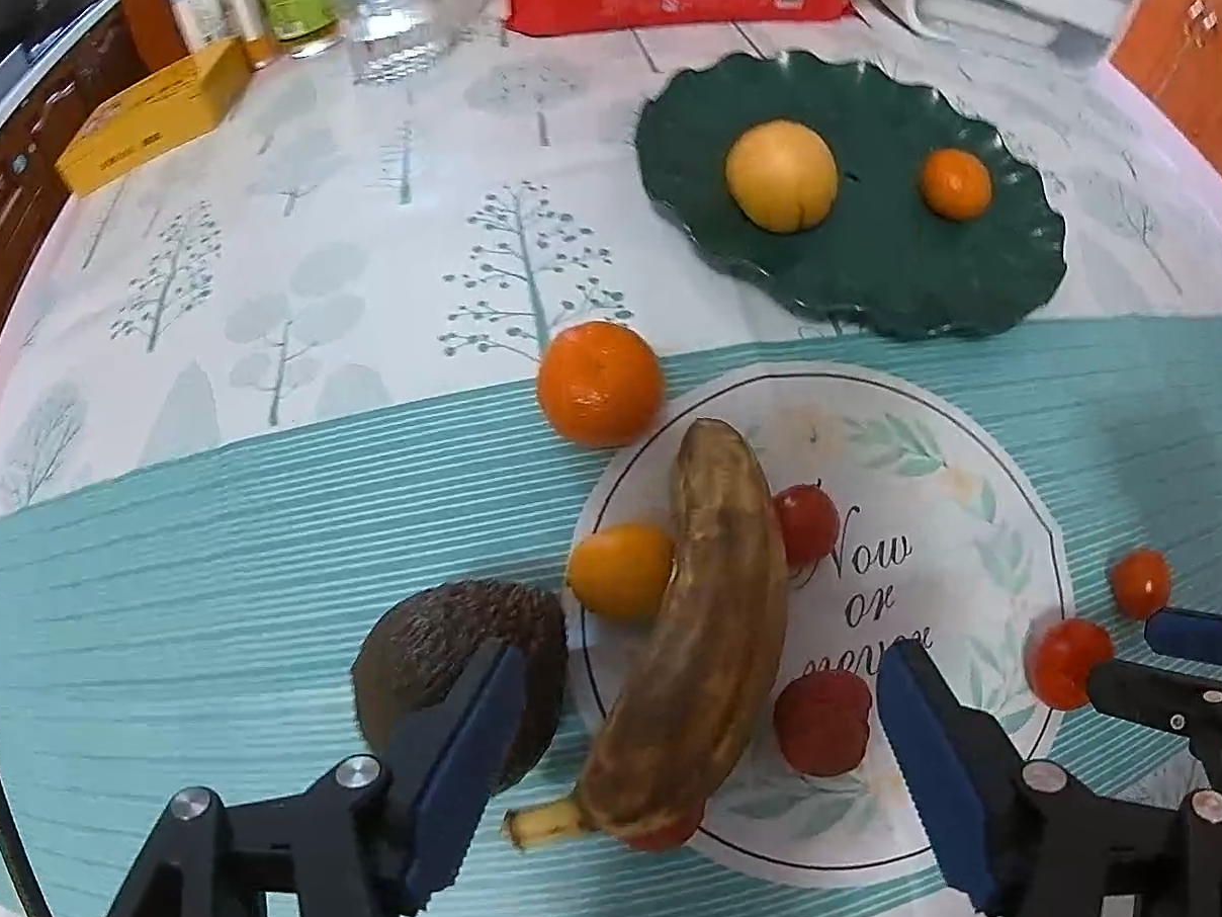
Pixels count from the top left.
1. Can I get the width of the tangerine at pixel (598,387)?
45 millimetres
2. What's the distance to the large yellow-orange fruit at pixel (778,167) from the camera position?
249 millimetres
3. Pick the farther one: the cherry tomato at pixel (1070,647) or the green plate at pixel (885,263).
The green plate
